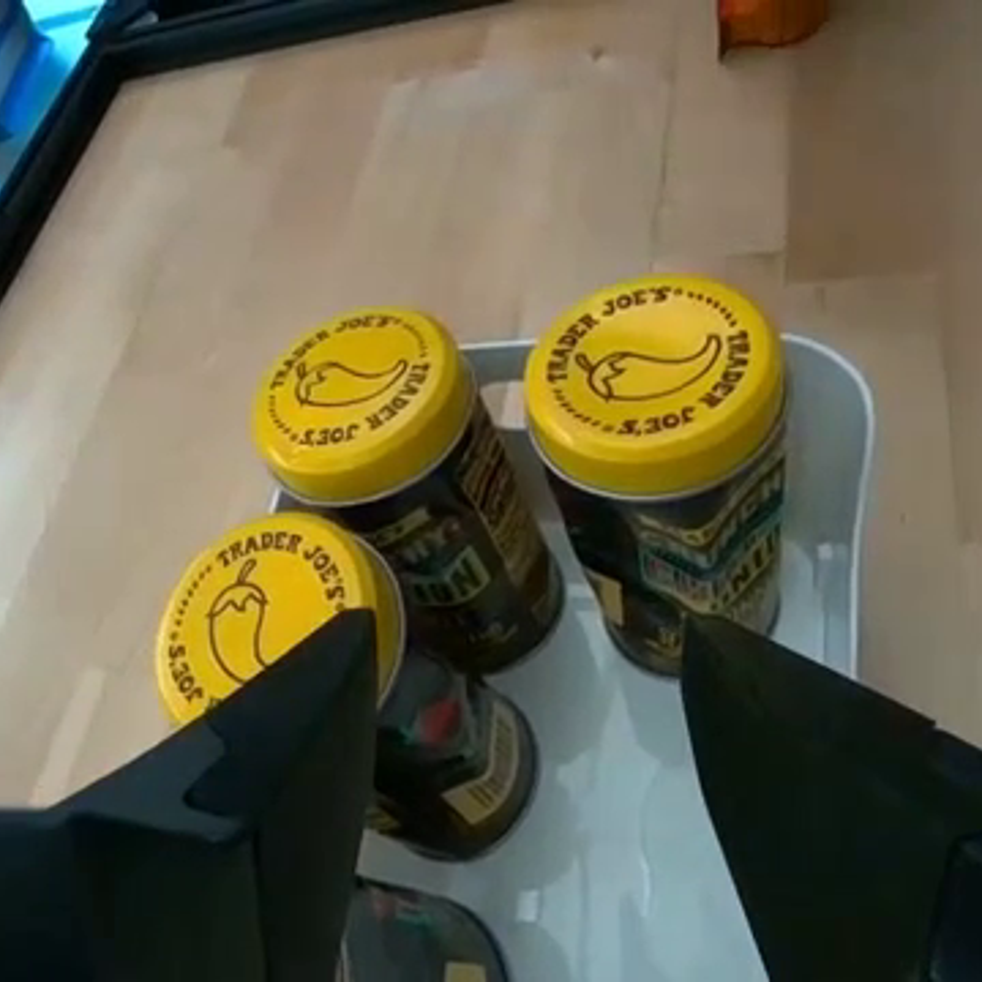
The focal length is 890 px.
> Would it be wrong to say the yellow lid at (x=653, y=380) is in the left half of the picture?
yes
> If the image were mistakenly rotated a full 360 degrees, which side of centre would the yellow lid land on, left or right?
right
